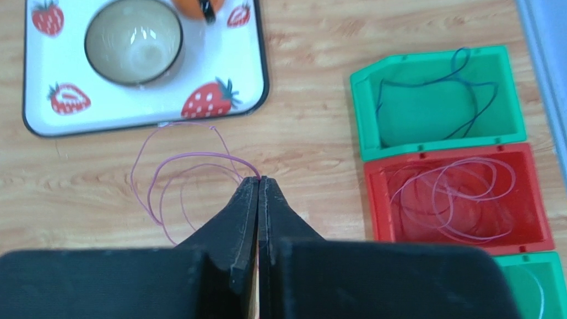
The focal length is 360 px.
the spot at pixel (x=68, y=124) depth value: 49 cm
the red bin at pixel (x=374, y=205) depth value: 45 cm
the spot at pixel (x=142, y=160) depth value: 49 cm
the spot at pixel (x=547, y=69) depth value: 57 cm
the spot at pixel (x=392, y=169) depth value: 45 cm
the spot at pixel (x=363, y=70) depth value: 47 cm
